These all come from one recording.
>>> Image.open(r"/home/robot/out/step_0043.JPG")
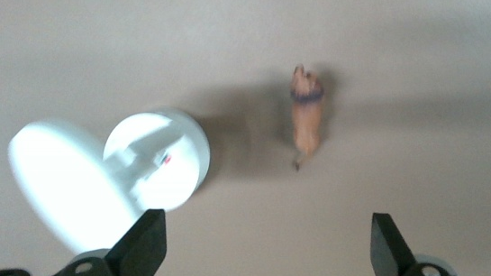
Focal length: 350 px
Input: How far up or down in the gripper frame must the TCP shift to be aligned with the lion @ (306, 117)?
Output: About 29 millimetres up.
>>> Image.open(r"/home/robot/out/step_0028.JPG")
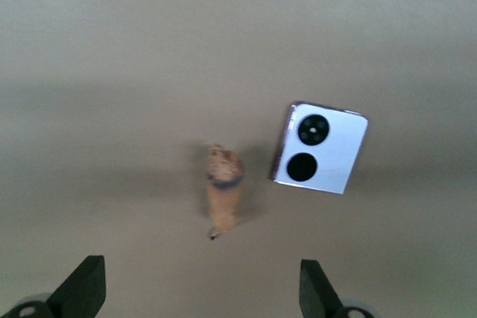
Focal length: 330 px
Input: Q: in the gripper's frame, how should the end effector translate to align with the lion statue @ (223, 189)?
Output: 10 millimetres right and 21 millimetres up, then it's aligned.
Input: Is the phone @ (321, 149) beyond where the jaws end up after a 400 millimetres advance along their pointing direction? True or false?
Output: False
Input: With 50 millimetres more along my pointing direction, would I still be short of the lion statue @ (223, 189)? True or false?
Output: True
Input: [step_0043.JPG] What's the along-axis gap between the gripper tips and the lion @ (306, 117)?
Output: That'd be 190 millimetres.
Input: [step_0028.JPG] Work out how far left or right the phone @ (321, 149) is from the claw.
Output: 105 millimetres right or so.
